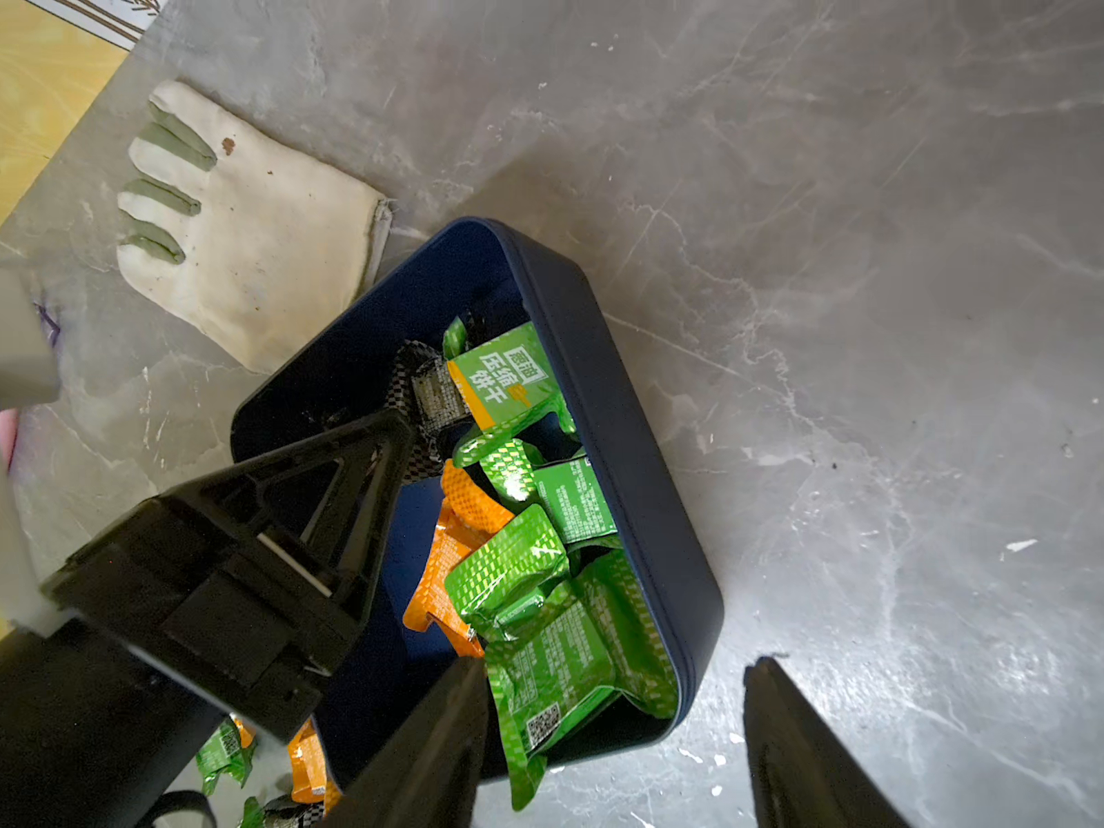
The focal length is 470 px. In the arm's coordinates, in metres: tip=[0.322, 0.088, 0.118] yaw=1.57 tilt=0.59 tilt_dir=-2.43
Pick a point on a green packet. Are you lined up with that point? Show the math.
Green packet: pixel (561, 673)
Where the gripper would land: (711, 535)
Error right in the picture ~ -0.047 m
Error up in the picture ~ -0.044 m
Picture right, in the arm's axes = (cos(yaw), sin(yaw)) = (cos(1.57), sin(1.57)) = (0.001, 1.000)
Picture up, in the arm's axes = (-sin(yaw), cos(yaw)) = (-1.000, 0.001)
Move = error right * picture right + error up * picture up = -0.047 * (0.001, 1.000) + (-0.044) * (-1.000, 0.001) = (0.044, -0.047) m
New position = tip + move = (0.322, 0.088) + (0.044, -0.047) = (0.366, 0.041) m
Length of the move = sqrt(0.044**2 + (-0.047)**2) = 0.064 m
Lined up (within 0.02 m)? 0.064 >= 0.02, so no
